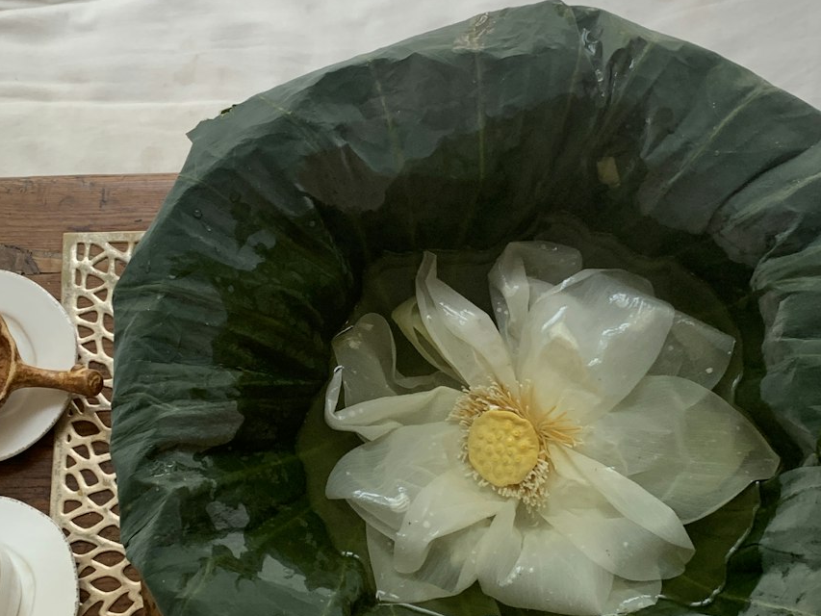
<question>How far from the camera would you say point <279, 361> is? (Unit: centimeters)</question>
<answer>69.0 centimeters from the camera.</answer>
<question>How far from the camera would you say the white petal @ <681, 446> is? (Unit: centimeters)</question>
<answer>69.6 centimeters from the camera.</answer>
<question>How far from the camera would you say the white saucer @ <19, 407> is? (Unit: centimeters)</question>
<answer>80.0 centimeters from the camera.</answer>
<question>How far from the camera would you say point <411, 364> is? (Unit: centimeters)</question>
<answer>74.5 centimeters from the camera.</answer>
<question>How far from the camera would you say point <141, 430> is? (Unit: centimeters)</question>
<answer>64.7 centimeters from the camera.</answer>
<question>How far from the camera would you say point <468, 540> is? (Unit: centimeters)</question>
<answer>69.0 centimeters from the camera.</answer>
